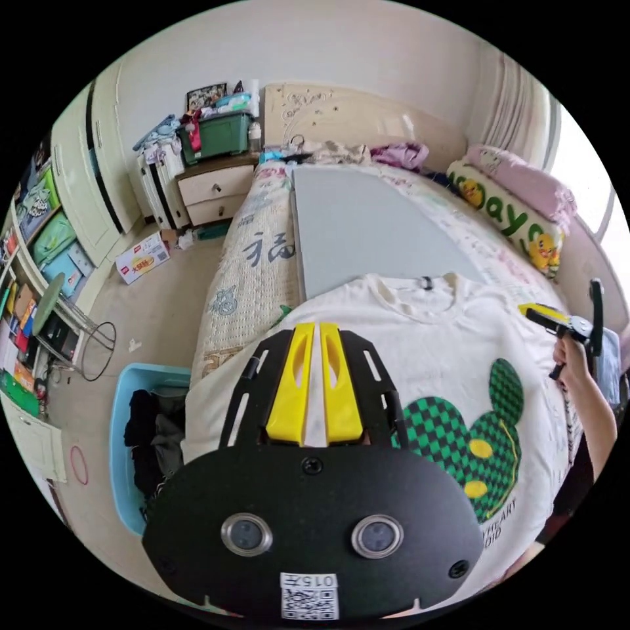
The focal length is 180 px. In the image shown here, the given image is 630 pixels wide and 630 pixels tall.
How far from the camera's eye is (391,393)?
0.242 feet

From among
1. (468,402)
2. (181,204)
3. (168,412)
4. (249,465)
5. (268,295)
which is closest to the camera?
(249,465)

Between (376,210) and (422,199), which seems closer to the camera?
(376,210)

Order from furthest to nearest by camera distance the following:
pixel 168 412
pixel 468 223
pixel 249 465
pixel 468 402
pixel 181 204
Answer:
pixel 181 204
pixel 468 223
pixel 168 412
pixel 468 402
pixel 249 465

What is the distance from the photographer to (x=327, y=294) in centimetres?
24.2

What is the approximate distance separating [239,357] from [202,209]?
3.866ft

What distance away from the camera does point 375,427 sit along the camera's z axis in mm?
61

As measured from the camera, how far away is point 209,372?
0.680ft

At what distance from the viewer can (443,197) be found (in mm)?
716

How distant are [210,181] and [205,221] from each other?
282mm

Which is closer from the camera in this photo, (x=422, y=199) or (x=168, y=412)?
(x=168, y=412)

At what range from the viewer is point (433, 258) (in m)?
0.33

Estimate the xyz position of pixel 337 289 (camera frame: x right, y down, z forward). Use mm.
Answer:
(28, -43, 247)

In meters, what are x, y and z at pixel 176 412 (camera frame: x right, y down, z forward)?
(-0.409, 0.266, 0.399)

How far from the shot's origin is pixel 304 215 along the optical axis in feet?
1.26

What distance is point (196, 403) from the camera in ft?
0.61

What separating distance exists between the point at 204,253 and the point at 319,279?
1.06 meters

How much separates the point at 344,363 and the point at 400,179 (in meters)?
1.14

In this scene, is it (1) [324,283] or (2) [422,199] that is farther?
(2) [422,199]

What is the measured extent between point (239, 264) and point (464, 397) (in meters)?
0.41

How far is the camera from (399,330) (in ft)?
0.73

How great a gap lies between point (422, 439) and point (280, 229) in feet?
1.44

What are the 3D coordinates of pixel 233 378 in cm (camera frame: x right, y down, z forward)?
(-10.0, 6.9, 20.0)
